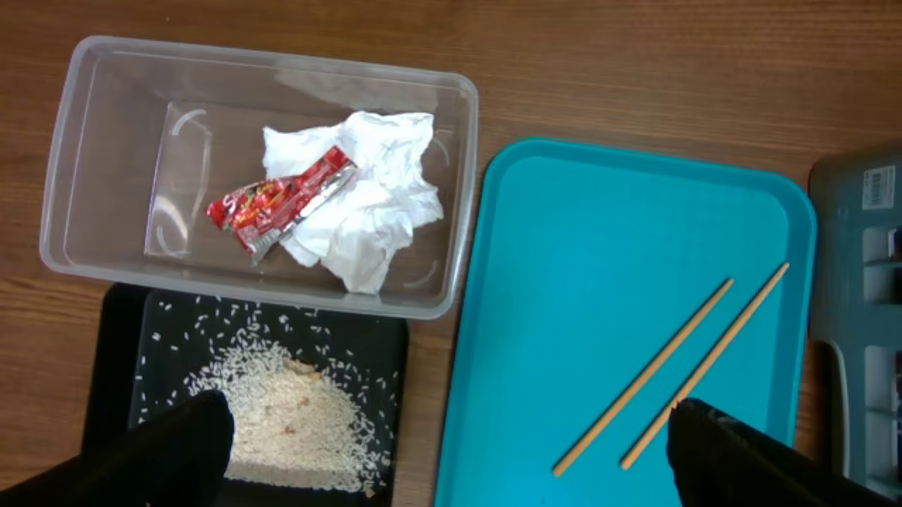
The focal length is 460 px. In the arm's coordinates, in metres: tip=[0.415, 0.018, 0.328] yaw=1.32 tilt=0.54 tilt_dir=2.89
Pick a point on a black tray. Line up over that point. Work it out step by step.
Black tray: pixel (121, 368)
Going straight down, the gripper lands at: (450, 320)
Gap right in the image ≈ -0.302 m
Gap up in the image ≈ -0.045 m
Image right, in the arm's axes = (cos(yaw), sin(yaw)) = (cos(1.32), sin(1.32)) = (0.248, 0.969)
Image up, in the arm's axes = (-sin(yaw), cos(yaw)) = (-0.969, 0.248)
Move = gap right × image right + gap up × image up = -0.302 × (0.248, 0.969) + (-0.045) × (-0.969, 0.248) = (-0.031, -0.304) m
New position = tip + move = (0.415, 0.018) + (-0.031, -0.304) = (0.384, -0.286) m
Distance to move = √((-0.031)² + (-0.304)²) = 0.306 m
Lined up already (within 0.02 m)? 0.306 ≥ 0.02, so no
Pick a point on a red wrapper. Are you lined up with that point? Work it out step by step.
Red wrapper: pixel (279, 202)
Going straight down, the gripper lands at: (450, 320)
Gap right in the image ≈ -0.152 m
Gap up in the image ≈ 0.105 m
Image right, in the arm's axes = (cos(yaw), sin(yaw)) = (cos(1.32), sin(1.32)) = (0.248, 0.969)
Image up, in the arm's axes = (-sin(yaw), cos(yaw)) = (-0.969, 0.248)
Move = gap right × image right + gap up × image up = -0.152 × (0.248, 0.969) + 0.105 × (-0.969, 0.248) = (-0.139, -0.121) m
New position = tip + move = (0.415, 0.018) + (-0.139, -0.121) = (0.276, -0.103) m
Distance to move = √((-0.139)² + (-0.121)²) = 0.184 m
Lined up (within 0.02 m)? 0.184 ≥ 0.02, so no
